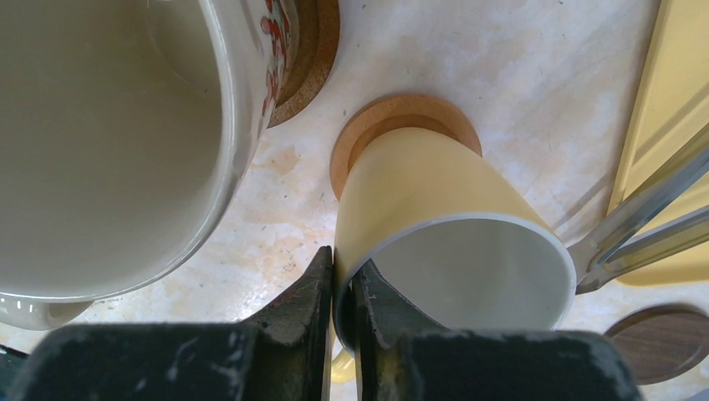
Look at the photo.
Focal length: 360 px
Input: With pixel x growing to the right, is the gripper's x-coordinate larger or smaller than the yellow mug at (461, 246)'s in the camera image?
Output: smaller
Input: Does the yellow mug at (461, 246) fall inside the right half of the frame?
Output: yes
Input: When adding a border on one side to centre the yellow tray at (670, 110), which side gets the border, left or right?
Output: right
